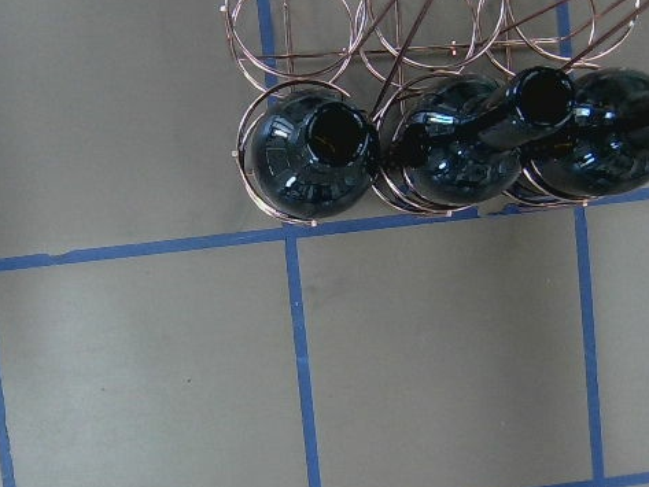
point x=192, y=254 depth estimate (mm): 501
distance between point x=394, y=288 and point x=563, y=25 (mm): 251
point x=243, y=453 to point x=154, y=295 dist (mm): 147
point x=426, y=179 camera range (mm): 360
depth to point x=563, y=25 (mm): 520
point x=243, y=453 z distance from camera (mm): 507
point x=612, y=177 depth (mm): 359
point x=154, y=295 camera range (mm): 500
